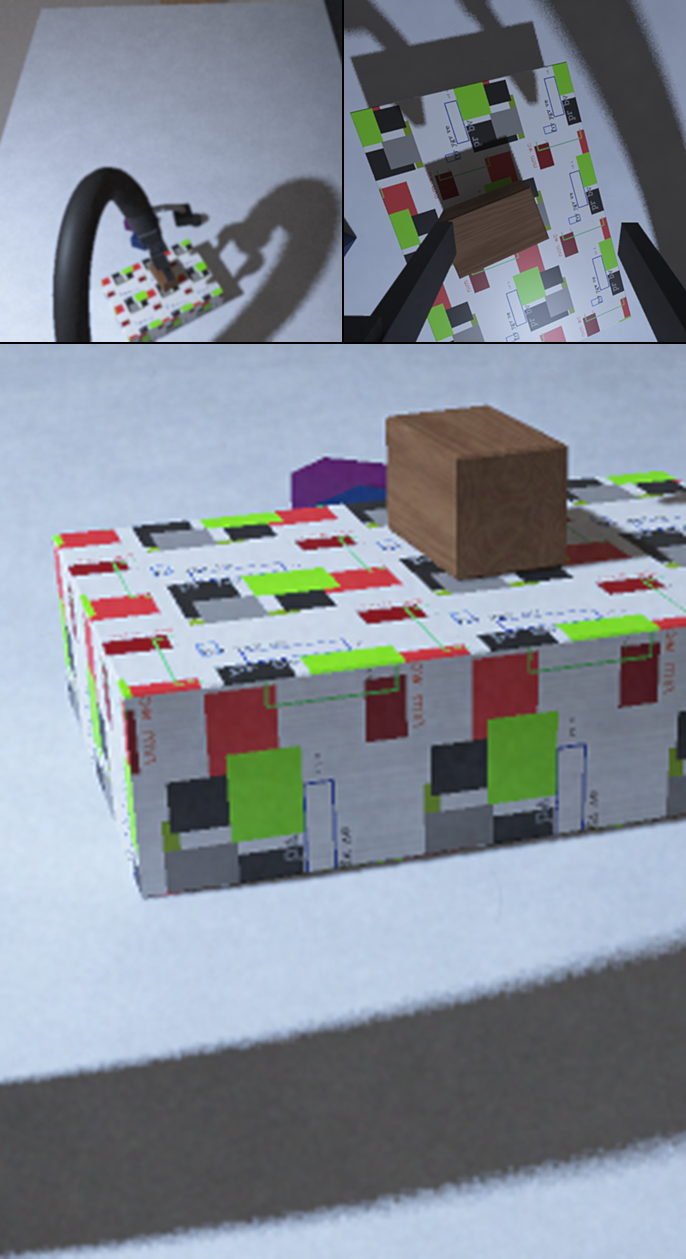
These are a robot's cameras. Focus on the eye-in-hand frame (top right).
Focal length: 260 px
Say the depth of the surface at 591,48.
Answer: approx. 10.2 inches
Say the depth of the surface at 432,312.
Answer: approx. 7.7 inches
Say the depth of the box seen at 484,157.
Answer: approx. 7.6 inches
